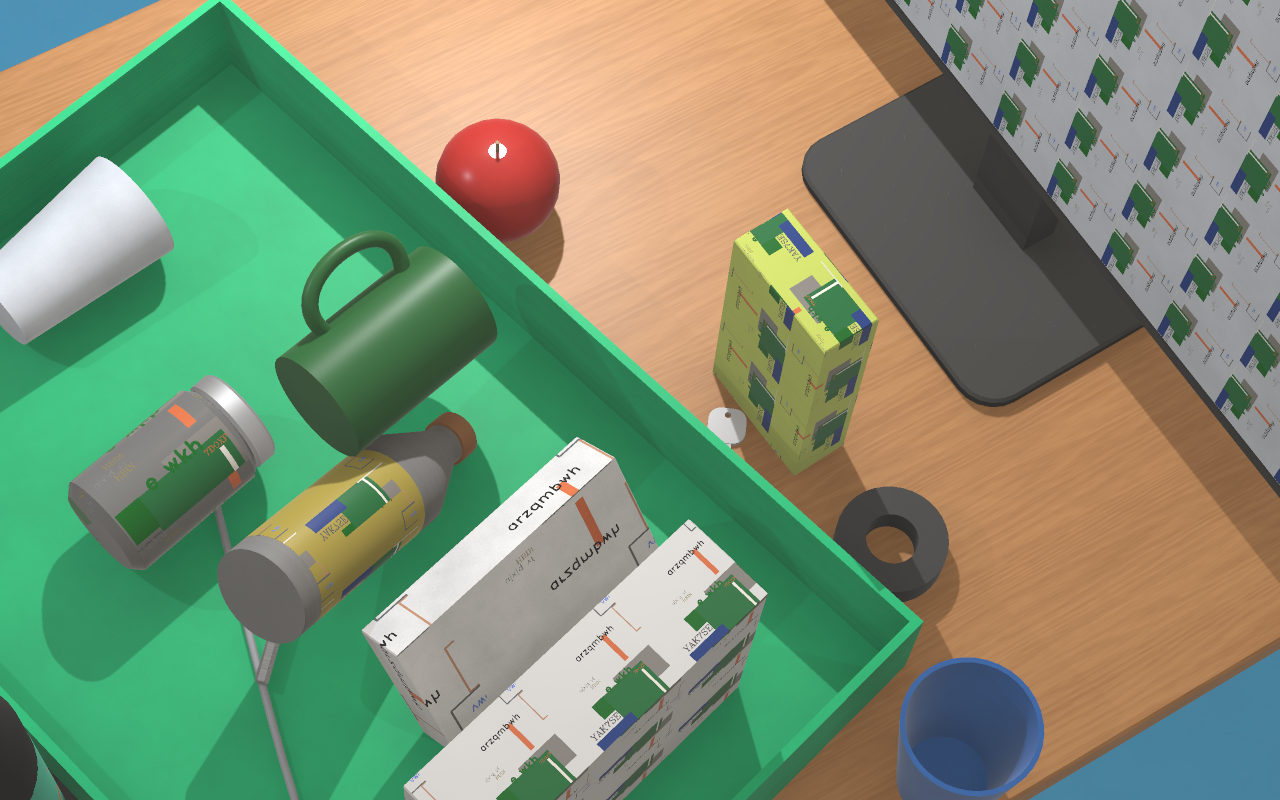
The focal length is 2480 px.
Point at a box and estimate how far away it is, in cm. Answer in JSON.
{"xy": [792, 341], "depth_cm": 141.1}
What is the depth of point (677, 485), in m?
1.521
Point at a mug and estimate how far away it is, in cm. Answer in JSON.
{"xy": [382, 342], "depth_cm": 141.8}
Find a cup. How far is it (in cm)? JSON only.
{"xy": [78, 250], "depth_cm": 150.1}
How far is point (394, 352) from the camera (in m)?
1.419
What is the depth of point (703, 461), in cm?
148.5
